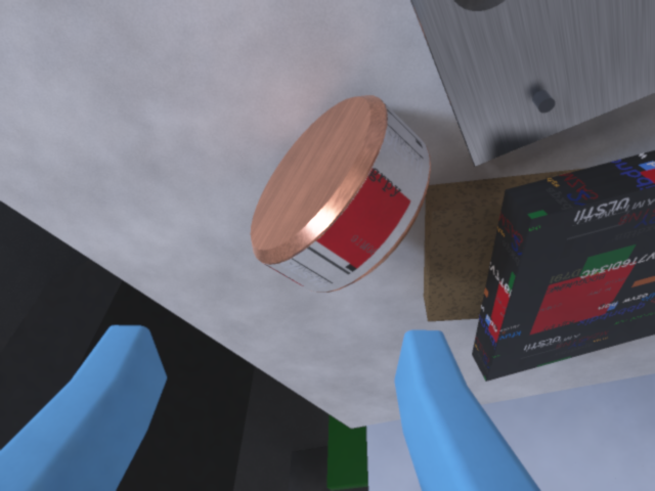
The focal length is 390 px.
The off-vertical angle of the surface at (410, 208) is 41 deg.
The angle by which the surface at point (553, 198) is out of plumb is 0 deg.
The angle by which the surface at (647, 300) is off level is 14 deg.
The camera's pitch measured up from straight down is 46 deg.
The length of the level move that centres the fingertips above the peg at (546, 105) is 10 centimetres.
